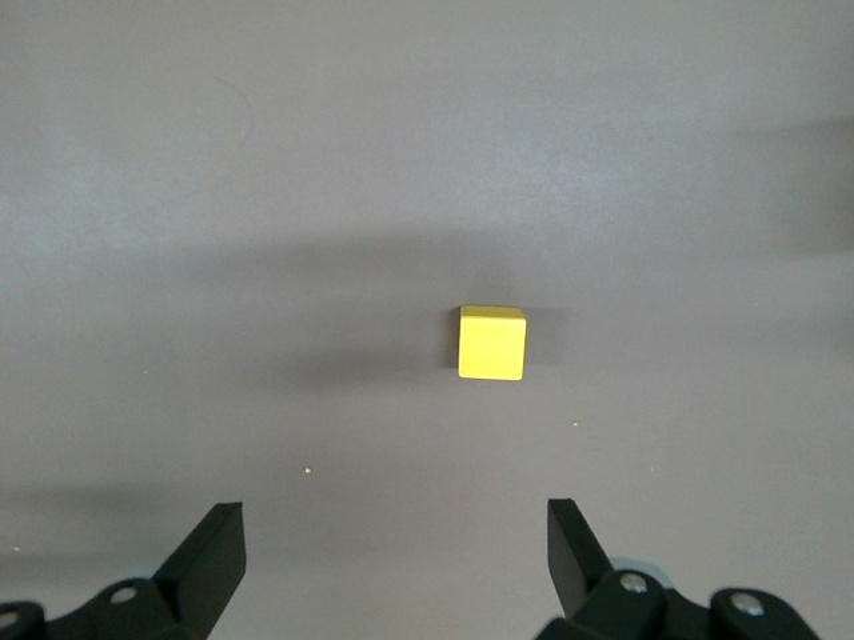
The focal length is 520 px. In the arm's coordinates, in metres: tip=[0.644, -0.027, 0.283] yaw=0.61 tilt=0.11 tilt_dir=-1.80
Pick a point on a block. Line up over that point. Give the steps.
Block: pixel (491, 343)
Where the gripper would land: (440, 329)
Offset right in the picture ≈ 0.042 m
Offset up in the picture ≈ -0.003 m
Picture right, in the arm's axes = (cos(yaw), sin(yaw)) = (cos(0.61), sin(0.61)) = (0.820, 0.573)
Picture up, in the arm's axes = (-sin(yaw), cos(yaw)) = (-0.573, 0.820)
Move = offset right × picture right + offset up × picture up = 0.042 × (0.820, 0.573) + (-0.003) × (-0.573, 0.820) = (0.036, 0.022) m
Target = tip + move = (0.644, -0.027) + (0.036, 0.022) = (0.680, -0.005) m
Length of the move = √(0.036² + 0.022²) = 0.042 m
Lined up before the move (within 0.02 m)? 0.042 ≥ 0.02, so no
